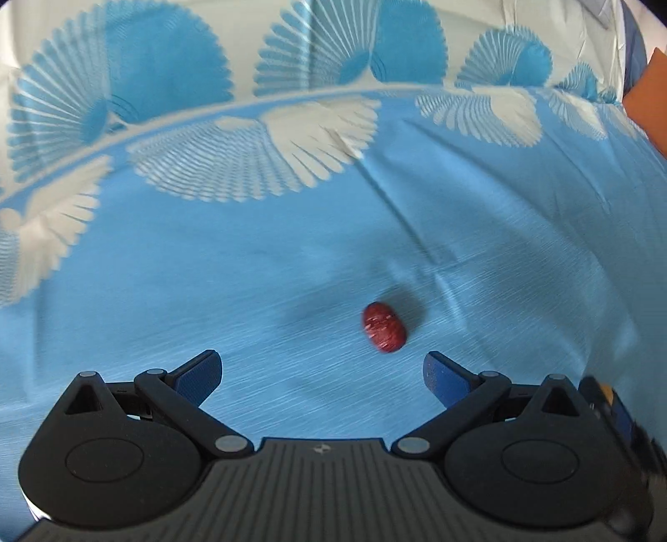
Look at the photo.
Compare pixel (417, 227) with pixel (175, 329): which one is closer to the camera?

pixel (175, 329)

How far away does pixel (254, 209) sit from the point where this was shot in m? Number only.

0.232

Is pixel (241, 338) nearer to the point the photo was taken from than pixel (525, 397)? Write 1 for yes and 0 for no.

0

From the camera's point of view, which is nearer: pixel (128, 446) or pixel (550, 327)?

pixel (128, 446)

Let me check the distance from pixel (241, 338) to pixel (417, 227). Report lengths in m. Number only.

0.150

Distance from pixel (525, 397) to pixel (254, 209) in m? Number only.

0.213

